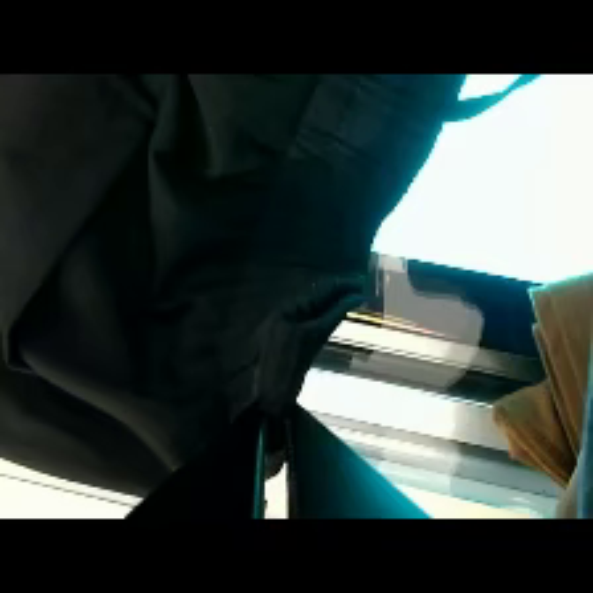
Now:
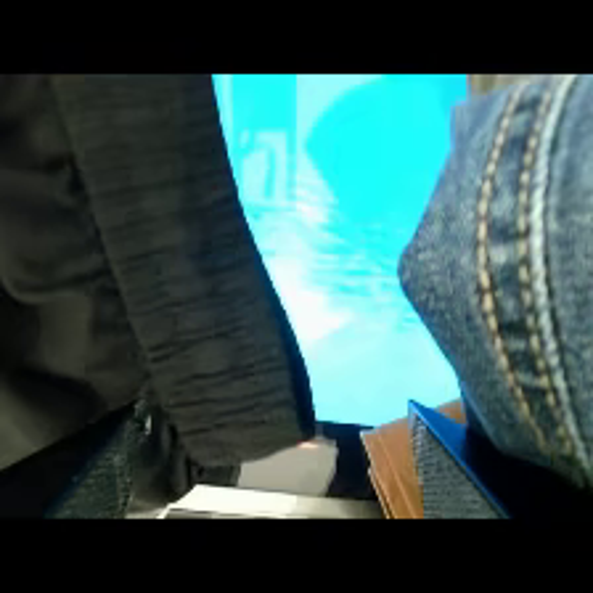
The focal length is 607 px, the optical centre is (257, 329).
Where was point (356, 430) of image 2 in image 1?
[521, 290]
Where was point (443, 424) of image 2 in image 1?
on the gripper
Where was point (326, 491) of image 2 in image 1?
[482, 347]
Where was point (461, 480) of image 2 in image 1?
on the gripper
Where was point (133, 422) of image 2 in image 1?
on the gripper
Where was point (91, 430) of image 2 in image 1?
on the gripper
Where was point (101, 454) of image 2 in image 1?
on the gripper
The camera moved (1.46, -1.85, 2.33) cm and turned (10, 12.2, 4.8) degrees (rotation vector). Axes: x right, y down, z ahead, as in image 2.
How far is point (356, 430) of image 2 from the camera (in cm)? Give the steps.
Match in image 1: (521, 290)
Lens distortion: small
Corrected for the turn = (521, 290) rotated by (-10, -12.2, -4.8) degrees = (379, 380)
Parallax in y = 380 − 430 = -50 px
Pixels from centre = 380 − 329 = 51 px
Depth = (focal length × move down − pixels from centre × move ahead) / parallax = (607 × (-1.85) − 51 × 2.33) / (-50) = (-1122.95 − 118.83) / (-50) = -1241.78 / (-50) = 24.8 cm
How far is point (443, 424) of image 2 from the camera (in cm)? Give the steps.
Match in image 1: it moves with the camera, so can't triangulate
Estimated depth ≈ 15.2 cm
